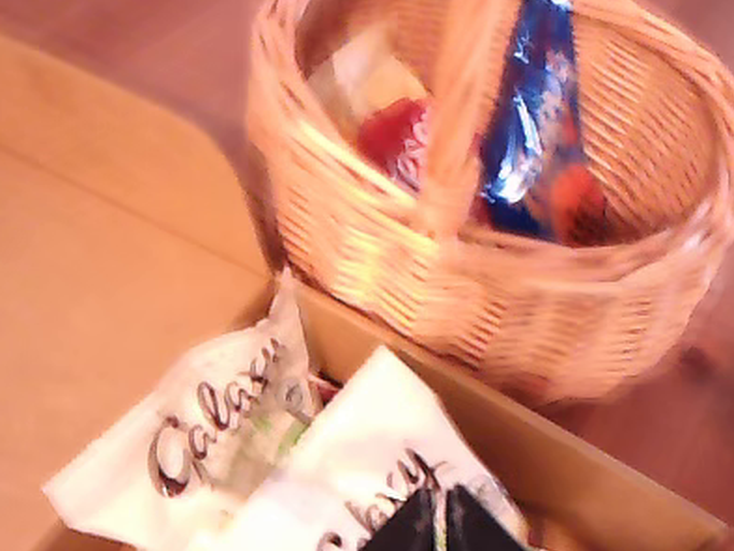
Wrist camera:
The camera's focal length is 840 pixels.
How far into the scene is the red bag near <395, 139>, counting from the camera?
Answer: 37.7 centimetres.
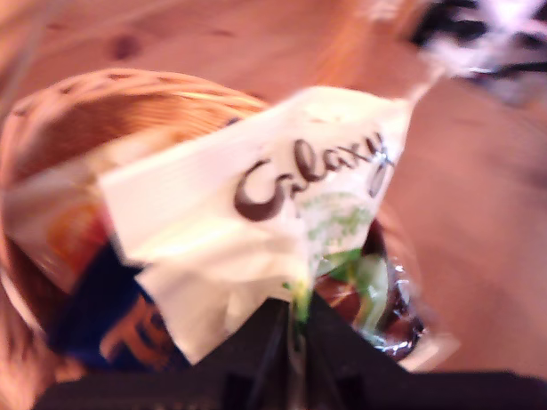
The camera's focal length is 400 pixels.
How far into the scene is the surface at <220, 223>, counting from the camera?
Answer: 10.4 centimetres.
